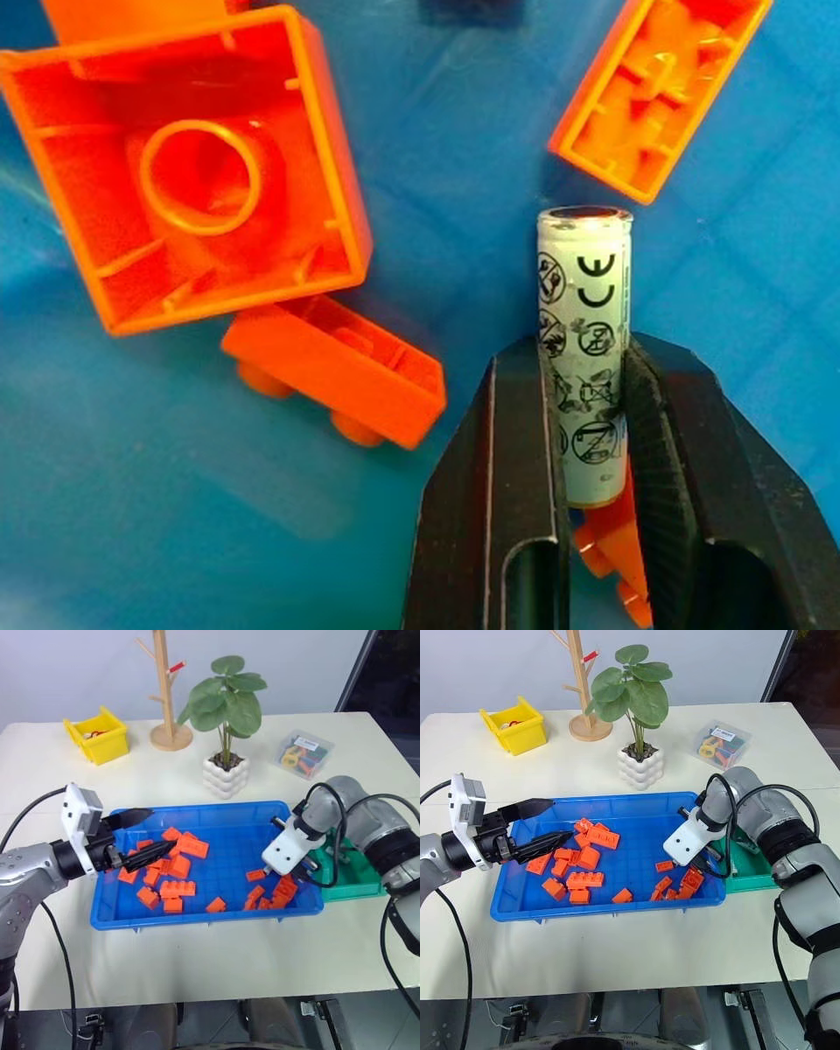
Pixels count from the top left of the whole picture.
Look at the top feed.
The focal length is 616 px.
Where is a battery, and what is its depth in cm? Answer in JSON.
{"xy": [583, 351], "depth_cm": 9.2}
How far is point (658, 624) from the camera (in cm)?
7.3
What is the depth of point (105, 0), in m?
0.072
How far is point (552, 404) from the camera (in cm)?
8.0
